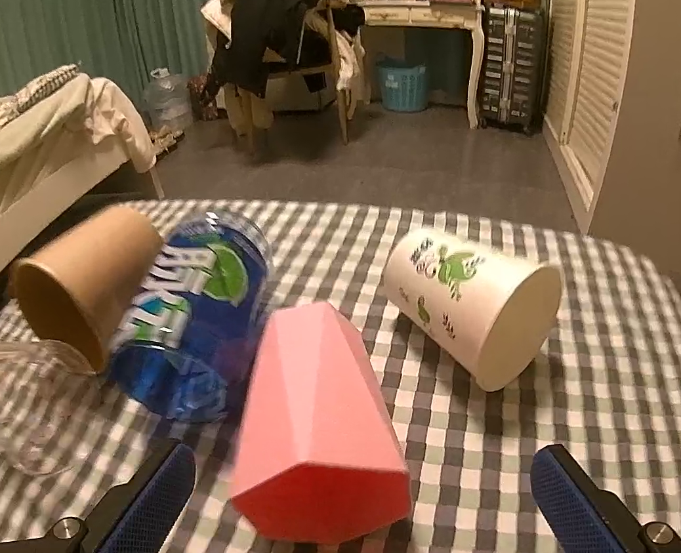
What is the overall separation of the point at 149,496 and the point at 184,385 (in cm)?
10.4

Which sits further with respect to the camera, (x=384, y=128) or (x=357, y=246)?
(x=384, y=128)

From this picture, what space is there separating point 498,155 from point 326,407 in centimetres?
192.7

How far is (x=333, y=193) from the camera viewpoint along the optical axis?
5.028 feet

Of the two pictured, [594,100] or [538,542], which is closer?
[538,542]

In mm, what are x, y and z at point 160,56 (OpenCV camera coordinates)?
(-1563, -1951, 2892)

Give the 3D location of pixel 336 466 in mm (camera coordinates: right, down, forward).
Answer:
(-2, 57, 113)

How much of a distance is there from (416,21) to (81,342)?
86.12 inches

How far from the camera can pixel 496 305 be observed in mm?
165

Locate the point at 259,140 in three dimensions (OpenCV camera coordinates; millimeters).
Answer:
(-431, -726, 2041)

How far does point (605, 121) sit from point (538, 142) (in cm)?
88.2

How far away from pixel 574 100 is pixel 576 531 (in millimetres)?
1911

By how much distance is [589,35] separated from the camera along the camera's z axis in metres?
1.215

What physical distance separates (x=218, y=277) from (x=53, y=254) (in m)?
0.110

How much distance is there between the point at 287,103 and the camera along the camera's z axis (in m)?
2.336

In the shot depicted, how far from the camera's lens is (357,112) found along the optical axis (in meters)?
2.383

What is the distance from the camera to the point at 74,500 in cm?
15.8

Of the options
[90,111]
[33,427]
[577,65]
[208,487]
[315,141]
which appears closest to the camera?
[208,487]

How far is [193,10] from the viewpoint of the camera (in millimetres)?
2561

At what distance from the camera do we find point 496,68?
184.2cm

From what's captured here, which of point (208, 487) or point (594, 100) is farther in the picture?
point (594, 100)

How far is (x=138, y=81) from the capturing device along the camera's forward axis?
3070 millimetres

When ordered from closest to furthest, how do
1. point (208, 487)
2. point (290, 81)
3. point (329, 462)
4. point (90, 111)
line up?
point (329, 462)
point (208, 487)
point (90, 111)
point (290, 81)
